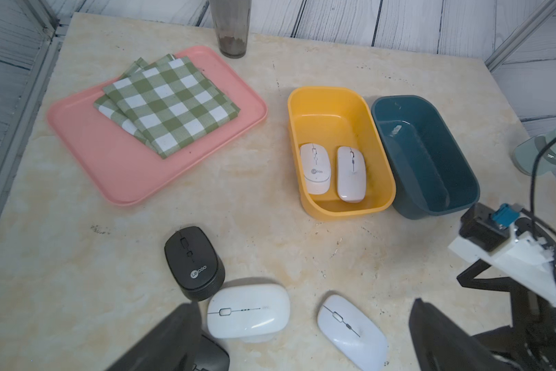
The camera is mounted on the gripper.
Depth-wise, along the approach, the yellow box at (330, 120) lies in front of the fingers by 42.2 centimetres.
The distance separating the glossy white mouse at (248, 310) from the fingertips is 24.8 centimetres.
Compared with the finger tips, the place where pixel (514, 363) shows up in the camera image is lower.
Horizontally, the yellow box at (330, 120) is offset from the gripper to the right.
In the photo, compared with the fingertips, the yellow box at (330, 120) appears higher.
